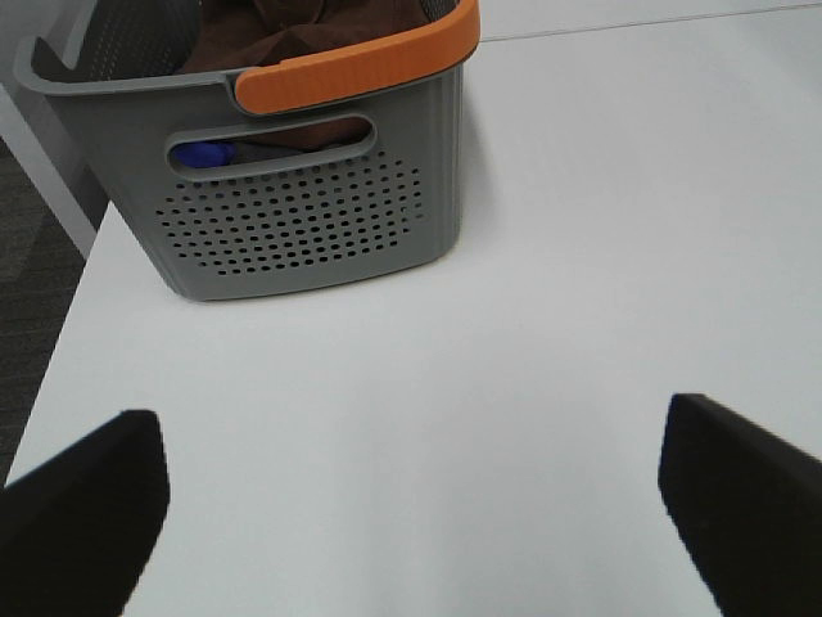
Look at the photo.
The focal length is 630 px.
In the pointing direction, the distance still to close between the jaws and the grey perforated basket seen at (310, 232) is 30.7 centimeters.
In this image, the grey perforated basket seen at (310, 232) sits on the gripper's left.
